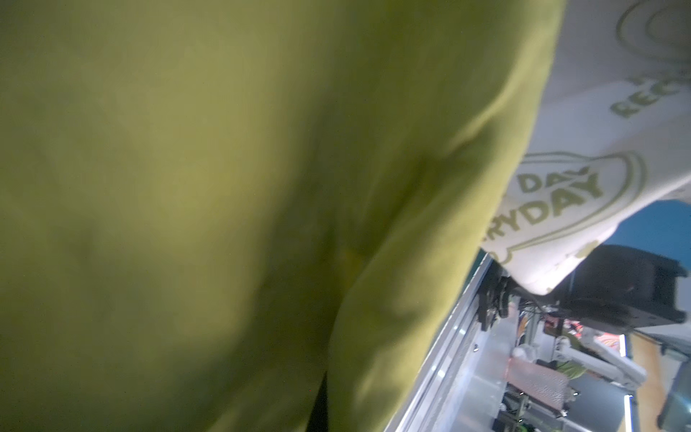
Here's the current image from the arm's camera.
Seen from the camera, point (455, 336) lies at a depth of 9.7 in.
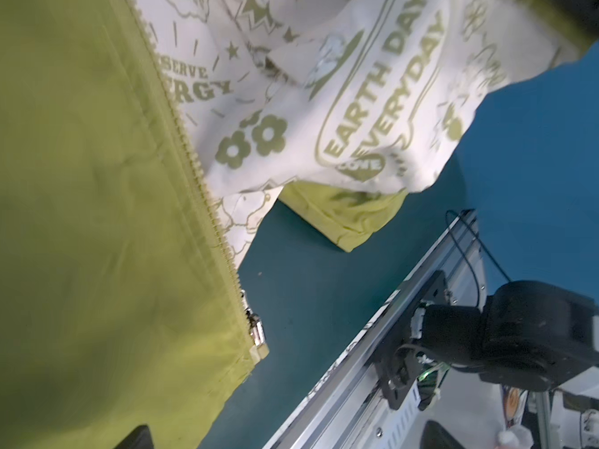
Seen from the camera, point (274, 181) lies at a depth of 5.7 in.
